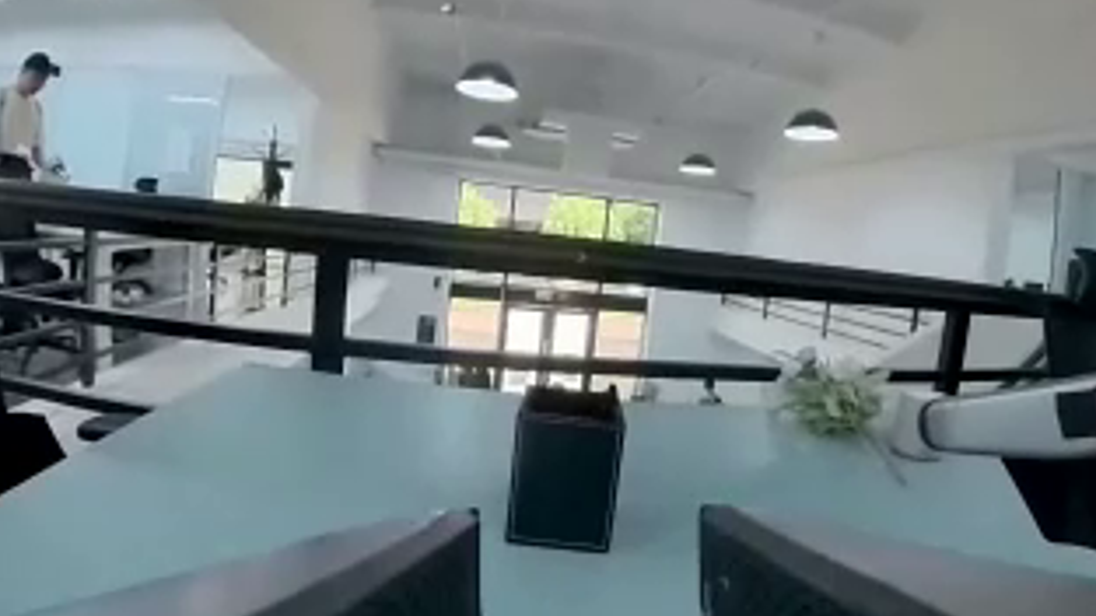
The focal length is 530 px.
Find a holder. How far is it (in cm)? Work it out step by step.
Pixel: (569, 474)
Endpoints: (511, 462), (619, 473)
Size in the image = √((619 - 511)² + (473 - 462)²) = 109 px
True size ≈ 9.1 cm
Depth = focal length × true size / size in the image = 530 × 9.1 / 109 = 44.2 cm
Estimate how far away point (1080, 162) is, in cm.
446.6
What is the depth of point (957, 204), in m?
5.001
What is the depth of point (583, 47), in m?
6.165
